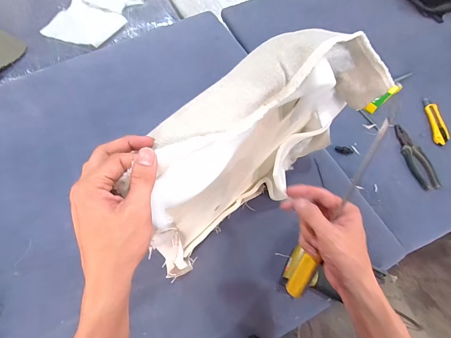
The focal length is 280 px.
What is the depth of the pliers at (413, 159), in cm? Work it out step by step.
Edges: (395, 124), (435, 189)
Actual size across the line of sight ≈ 20.4 cm
Size in pixels = √((435 − 395)² + (189 − 124)²) = 76 px
Depth = focal length × actual size ÷ size in pixels = 280 × 20.4 ÷ 76 = 75.2 cm
